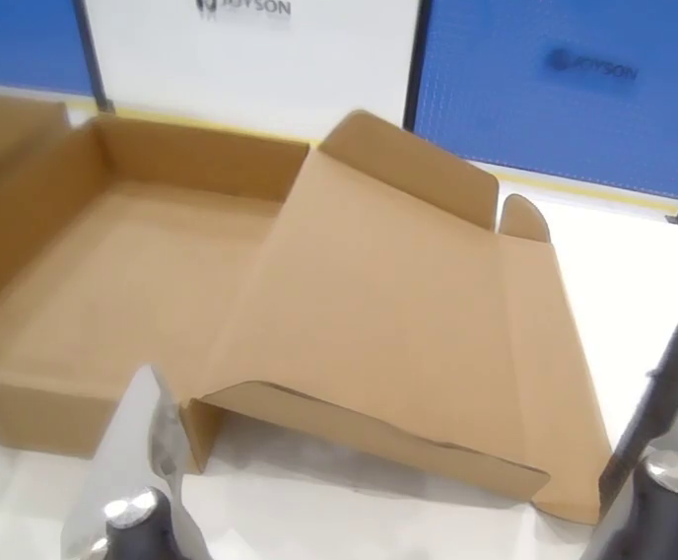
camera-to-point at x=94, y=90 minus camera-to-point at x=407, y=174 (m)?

2.11

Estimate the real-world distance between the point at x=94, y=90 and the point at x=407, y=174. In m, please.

2.60

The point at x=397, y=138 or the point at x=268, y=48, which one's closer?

point at x=397, y=138

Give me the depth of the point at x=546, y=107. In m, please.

2.19

